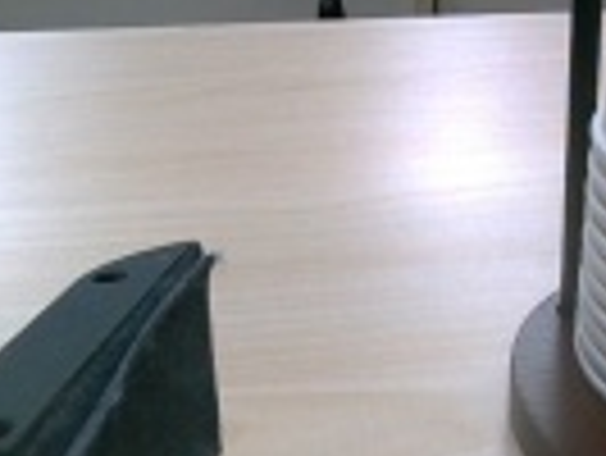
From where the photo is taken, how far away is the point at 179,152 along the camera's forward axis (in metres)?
0.370

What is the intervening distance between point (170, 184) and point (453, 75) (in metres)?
0.155

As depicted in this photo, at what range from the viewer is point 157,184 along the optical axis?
1.133ft

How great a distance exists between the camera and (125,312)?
0.283 feet

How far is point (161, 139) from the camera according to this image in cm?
38.3

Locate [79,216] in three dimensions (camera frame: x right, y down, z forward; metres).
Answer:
(-0.068, -0.004, 0.326)

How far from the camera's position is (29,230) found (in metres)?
0.319

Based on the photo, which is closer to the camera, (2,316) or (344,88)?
(2,316)

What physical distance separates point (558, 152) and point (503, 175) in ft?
0.103

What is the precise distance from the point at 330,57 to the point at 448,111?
9.3 centimetres

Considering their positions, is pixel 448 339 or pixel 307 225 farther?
pixel 307 225

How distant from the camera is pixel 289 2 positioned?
158.3 centimetres

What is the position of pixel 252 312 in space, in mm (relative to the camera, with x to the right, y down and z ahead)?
(-12, 22, 266)

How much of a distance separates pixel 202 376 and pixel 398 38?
0.419 meters

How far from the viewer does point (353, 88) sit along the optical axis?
16.80 inches

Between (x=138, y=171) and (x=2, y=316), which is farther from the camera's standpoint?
(x=138, y=171)

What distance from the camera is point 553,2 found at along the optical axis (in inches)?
63.37

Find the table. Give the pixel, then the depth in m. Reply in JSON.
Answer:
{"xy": [75, 212], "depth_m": 0.329}
